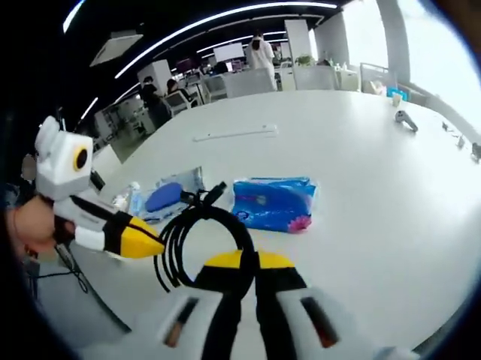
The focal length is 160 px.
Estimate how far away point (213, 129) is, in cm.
57.9
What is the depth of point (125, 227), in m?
0.118
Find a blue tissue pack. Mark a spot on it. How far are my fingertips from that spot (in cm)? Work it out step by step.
Where the fingertips would meet: at (260, 246), depth ≈ 12.8 cm
Blue tissue pack: at (274, 204), depth ≈ 24.7 cm
Ahead = object depth - fingertip depth = 24.7 - 12.8 = 11.9 cm
Right of the fingertips ≈ 3.2 cm
Down from the fingertips ≈ -2.0 cm
Straight-line distance = √(ahead² + right² + down²) = √(11.9² + 3.2² + (-2.0)²) = 12.5 cm
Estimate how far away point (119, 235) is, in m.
0.103
